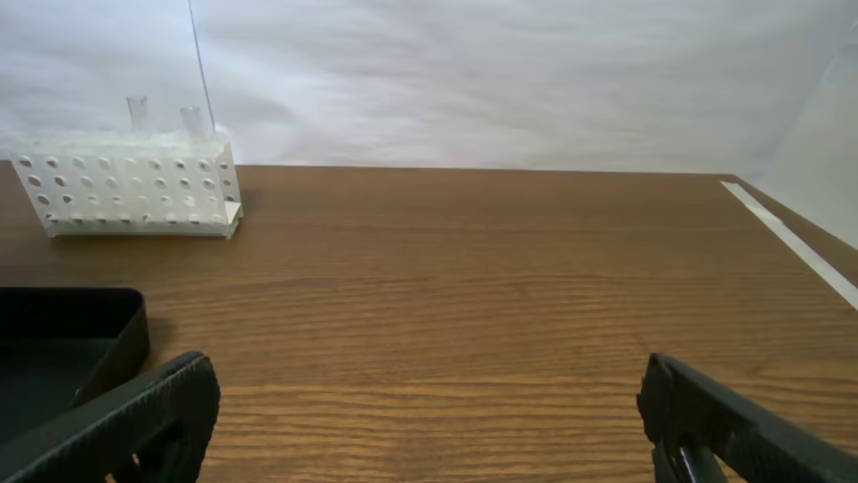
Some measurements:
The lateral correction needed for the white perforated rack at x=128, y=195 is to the left.
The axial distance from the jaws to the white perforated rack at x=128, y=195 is 28.8 centimeters.
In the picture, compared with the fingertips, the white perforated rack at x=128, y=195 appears higher.
